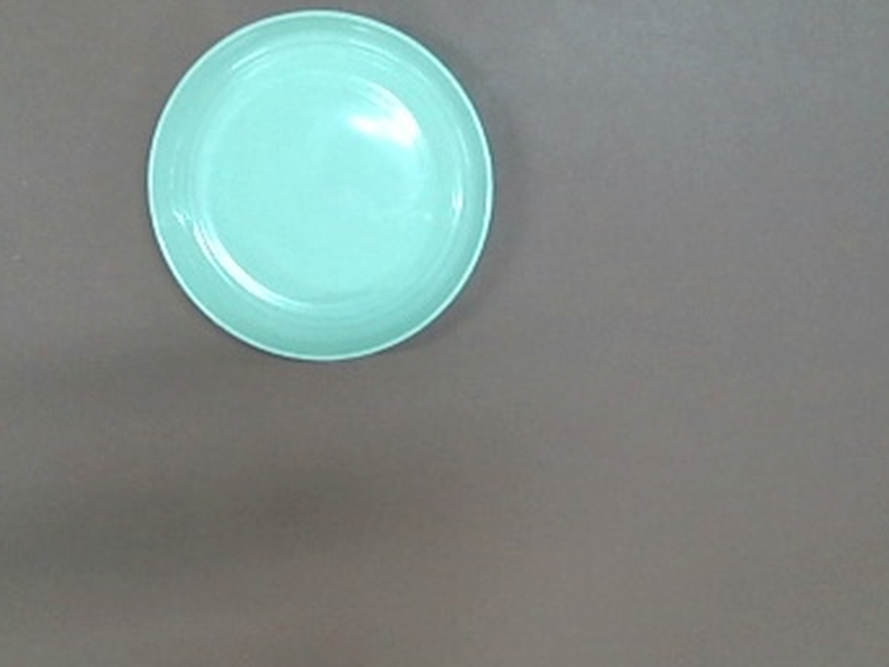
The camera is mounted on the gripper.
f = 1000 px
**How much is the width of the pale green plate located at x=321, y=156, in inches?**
around 7.8 in

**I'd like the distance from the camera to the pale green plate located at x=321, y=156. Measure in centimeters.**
around 59.3 cm

